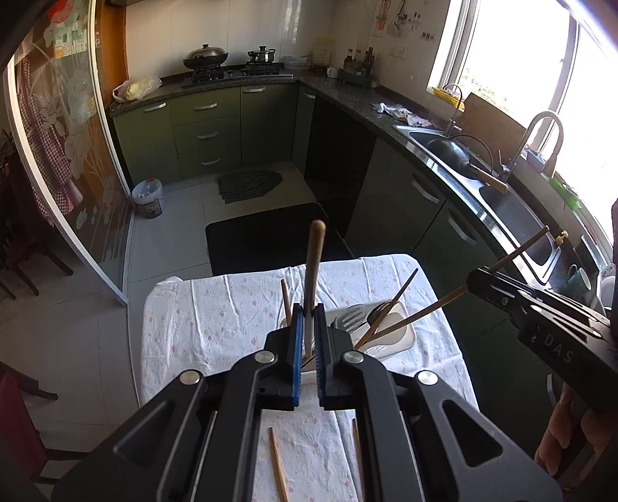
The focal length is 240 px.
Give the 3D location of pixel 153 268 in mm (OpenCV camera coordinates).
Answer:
(-914, 95, 1202)

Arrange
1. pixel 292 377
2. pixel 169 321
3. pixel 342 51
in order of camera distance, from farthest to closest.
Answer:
1. pixel 342 51
2. pixel 169 321
3. pixel 292 377

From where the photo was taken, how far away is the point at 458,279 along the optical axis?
657mm

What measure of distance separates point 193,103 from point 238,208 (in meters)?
0.801

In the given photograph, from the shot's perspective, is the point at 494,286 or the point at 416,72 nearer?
the point at 494,286

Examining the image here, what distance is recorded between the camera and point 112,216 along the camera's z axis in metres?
1.044

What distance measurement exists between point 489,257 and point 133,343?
1.527m

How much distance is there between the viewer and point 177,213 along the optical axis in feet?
4.891

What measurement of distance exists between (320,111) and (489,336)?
1.349 m

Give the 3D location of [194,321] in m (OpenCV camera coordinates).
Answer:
(-0.198, 0.120, 0.372)

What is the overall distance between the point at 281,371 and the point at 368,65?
185.5 cm

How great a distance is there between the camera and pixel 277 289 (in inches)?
17.01

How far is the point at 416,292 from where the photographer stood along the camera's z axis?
18.14 inches

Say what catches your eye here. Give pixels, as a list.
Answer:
- wooden chopstick [314, 270]

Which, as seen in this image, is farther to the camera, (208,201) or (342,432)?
(208,201)

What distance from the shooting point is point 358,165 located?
1046 mm

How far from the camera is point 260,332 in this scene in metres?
0.378

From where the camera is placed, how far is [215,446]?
0.038 m
